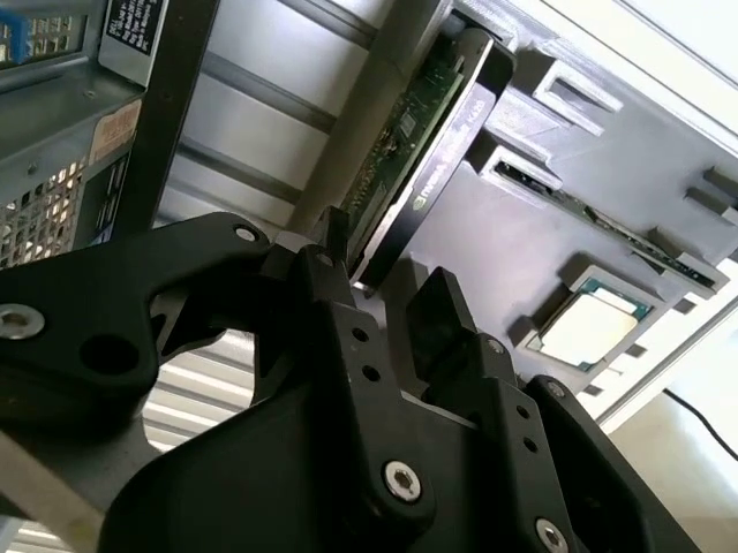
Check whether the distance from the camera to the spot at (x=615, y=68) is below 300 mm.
Yes

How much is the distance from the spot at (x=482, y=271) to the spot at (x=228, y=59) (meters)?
Approximately 0.157 m

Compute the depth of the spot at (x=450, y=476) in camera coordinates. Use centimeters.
Approximately 7.6 cm

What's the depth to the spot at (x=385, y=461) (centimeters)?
Approximately 6.3 cm

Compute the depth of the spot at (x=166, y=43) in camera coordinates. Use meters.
Approximately 0.168 m

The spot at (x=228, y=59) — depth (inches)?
Approximately 7.4 in

